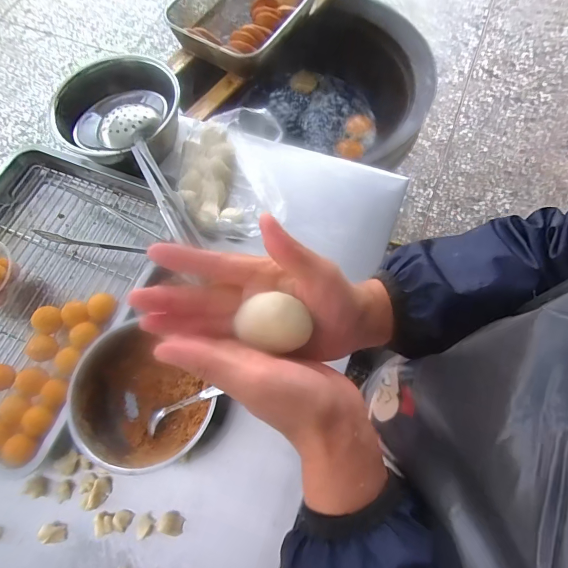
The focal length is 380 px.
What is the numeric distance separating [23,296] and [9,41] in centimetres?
213.8

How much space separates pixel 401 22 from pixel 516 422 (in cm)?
105.1

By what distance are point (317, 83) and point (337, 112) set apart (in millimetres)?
96

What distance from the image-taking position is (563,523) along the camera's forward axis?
0.126 metres

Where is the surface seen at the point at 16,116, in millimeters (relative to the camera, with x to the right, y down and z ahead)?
(-1280, -801, 1798)

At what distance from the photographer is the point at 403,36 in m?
0.922

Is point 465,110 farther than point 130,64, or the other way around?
point 465,110

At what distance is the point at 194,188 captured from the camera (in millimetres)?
599

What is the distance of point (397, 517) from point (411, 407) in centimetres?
6.3

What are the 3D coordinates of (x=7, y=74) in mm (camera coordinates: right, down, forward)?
(-1400, -1057, 1899)

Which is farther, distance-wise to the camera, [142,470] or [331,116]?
[331,116]

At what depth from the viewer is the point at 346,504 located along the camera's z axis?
0.643 ft

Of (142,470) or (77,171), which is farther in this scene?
(77,171)

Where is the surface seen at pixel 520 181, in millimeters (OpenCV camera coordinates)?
(986, -426, 1562)

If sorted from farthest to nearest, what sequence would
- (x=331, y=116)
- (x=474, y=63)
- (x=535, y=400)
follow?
(x=474, y=63) → (x=331, y=116) → (x=535, y=400)

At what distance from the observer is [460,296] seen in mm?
247

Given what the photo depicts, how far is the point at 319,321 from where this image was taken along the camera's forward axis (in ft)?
0.792

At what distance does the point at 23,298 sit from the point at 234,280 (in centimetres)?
52.2

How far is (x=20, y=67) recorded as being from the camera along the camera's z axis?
190.5 centimetres

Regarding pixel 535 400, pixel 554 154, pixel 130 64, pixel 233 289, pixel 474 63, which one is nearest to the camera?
pixel 535 400

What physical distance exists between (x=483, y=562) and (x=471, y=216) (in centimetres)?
155.4

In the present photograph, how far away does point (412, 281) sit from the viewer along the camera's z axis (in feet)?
0.850

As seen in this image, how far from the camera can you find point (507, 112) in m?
1.675
